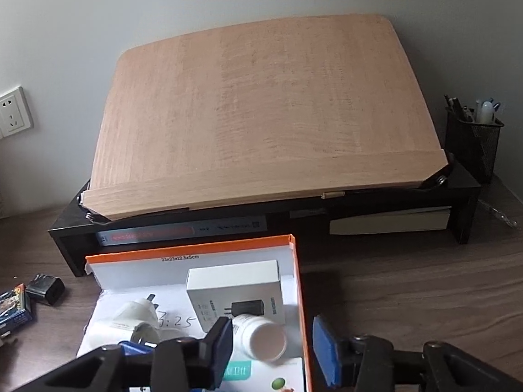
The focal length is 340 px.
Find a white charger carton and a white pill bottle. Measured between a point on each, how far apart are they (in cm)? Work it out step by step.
White charger carton: at (232, 294), depth ≈ 26.8 cm
White pill bottle: at (265, 338), depth ≈ 23.1 cm
Offset in the image plane ≈ 3.7 cm
Depth offset = 26.8 - 23.1 = 3.7 cm
Distance = sqrt(offset in the image plane^2 + depth offset^2) = sqrt(3.7^2 + 3.7^2) = 5.2 cm
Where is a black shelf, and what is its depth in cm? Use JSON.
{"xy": [465, 205], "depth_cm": 32.6}
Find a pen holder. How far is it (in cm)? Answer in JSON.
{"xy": [476, 140], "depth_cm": 41.0}
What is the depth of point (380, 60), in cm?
35.8
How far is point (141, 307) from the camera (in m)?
0.280
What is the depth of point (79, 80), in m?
0.442
